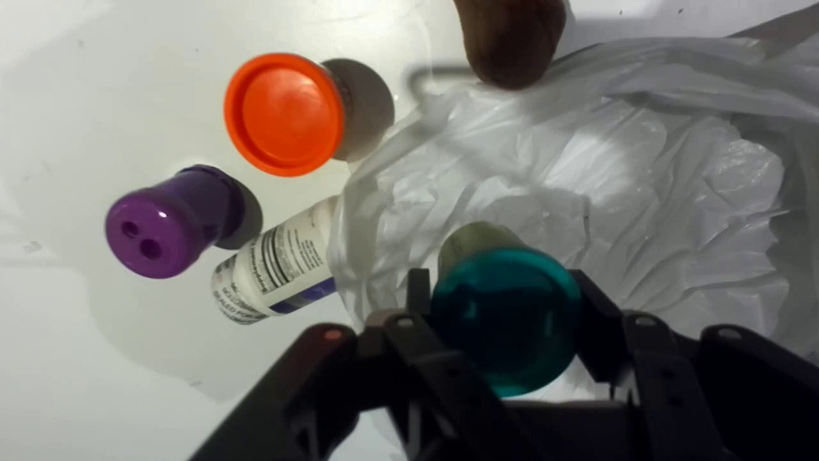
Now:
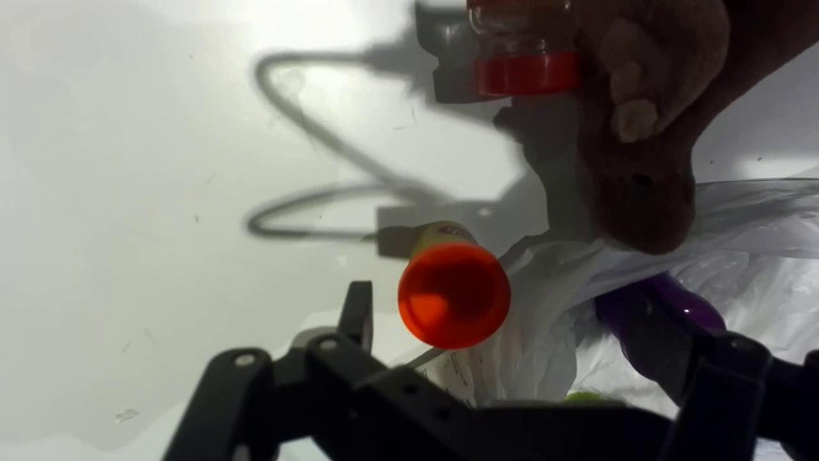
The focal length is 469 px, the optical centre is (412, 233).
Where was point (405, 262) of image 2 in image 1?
hidden
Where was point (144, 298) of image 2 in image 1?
[40, 125]
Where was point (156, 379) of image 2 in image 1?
[58, 213]
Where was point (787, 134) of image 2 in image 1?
out of view
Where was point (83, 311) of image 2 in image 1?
out of view
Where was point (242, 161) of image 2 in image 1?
out of view
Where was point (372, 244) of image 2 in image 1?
hidden
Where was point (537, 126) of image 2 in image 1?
out of view
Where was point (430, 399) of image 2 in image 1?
on the gripper
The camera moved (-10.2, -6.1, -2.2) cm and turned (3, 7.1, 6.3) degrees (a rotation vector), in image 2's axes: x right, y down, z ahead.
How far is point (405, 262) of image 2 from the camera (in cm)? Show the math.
Same point in image 1: hidden, so can't triangulate
Estimated depth ≈ 26.5 cm
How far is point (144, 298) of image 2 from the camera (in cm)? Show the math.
Same point in image 1: (40, 125)
Lens distortion: small
With the camera's turn undone = (40, 125) rotated by (-3, -7.1, -6.3) degrees = (-71, 189)
Parallax in x = -71 - 144 = -215 px
Pixels from centre = -71 - 412 = -483 px
Depth = (focal length × move right - pixels from centre × move ahead) / parallax = (469 × (-10.2) - (-483) × (-2.2)) / (-215) = (-4783.8 - 1062.6) / (-215) = -5846.4 / (-215) = 27.2 cm
